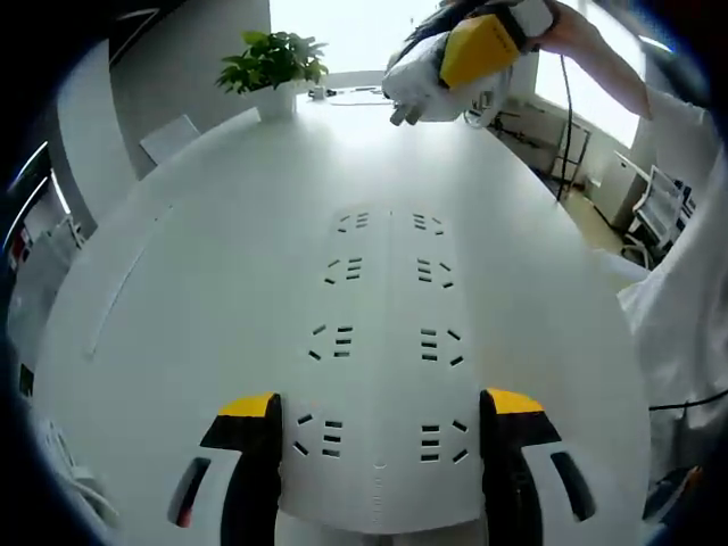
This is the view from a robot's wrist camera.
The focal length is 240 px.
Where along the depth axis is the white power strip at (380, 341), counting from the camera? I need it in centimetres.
The white power strip at (380, 341) sits about 11 centimetres away.
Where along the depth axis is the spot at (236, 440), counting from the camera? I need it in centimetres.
The spot at (236, 440) sits about 6 centimetres away.
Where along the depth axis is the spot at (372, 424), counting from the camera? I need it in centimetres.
The spot at (372, 424) sits about 9 centimetres away.
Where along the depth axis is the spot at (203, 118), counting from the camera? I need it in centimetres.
The spot at (203, 118) sits about 106 centimetres away.
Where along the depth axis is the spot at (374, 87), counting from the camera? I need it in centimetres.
The spot at (374, 87) sits about 113 centimetres away.
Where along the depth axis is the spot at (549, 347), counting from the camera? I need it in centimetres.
The spot at (549, 347) sits about 13 centimetres away.
